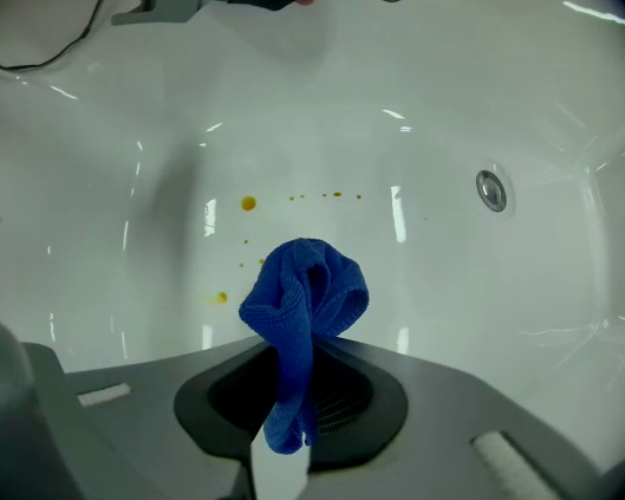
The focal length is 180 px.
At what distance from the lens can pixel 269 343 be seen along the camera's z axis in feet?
0.260

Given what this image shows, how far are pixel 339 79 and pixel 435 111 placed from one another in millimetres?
165

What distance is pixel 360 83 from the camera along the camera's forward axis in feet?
0.700

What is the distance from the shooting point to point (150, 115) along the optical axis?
0.539ft

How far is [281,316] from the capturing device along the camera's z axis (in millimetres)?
76

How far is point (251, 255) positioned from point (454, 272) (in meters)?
0.237

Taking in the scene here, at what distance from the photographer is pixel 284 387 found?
8.6cm

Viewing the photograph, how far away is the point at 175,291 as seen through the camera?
0.582 ft

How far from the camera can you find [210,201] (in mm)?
192

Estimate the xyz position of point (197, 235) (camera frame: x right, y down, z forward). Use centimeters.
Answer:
(-13.6, -1.6, 18.7)

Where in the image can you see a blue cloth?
(307, 286)

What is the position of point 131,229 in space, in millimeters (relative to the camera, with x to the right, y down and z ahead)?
(-249, -26, 174)

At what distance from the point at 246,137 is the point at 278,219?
125 millimetres

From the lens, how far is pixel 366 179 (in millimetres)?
196

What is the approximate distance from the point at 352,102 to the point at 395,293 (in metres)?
0.259
